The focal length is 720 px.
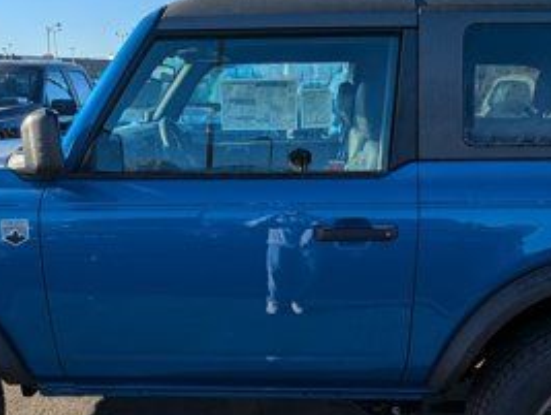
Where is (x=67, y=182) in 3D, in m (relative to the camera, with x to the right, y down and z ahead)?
(-0.78, -0.09, 2.70)

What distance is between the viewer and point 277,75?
109 inches

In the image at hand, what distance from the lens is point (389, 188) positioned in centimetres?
260

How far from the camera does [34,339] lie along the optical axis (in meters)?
2.74

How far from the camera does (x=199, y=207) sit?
260cm

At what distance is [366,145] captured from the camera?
106 inches

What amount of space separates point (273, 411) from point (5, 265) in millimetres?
1693

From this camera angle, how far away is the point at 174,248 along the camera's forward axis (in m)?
2.61

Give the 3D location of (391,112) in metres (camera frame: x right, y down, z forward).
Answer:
(0.42, -0.34, 2.67)

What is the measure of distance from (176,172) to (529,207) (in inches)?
50.4

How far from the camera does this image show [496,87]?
2685 millimetres

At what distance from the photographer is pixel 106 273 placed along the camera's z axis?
2645 millimetres

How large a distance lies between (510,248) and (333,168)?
2.29ft

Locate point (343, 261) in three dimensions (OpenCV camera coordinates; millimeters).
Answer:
(245, 198, 2585)

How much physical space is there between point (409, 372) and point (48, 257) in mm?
1438

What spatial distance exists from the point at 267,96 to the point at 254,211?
0.48 m

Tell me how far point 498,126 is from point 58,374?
194 centimetres

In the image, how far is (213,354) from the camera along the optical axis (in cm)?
273
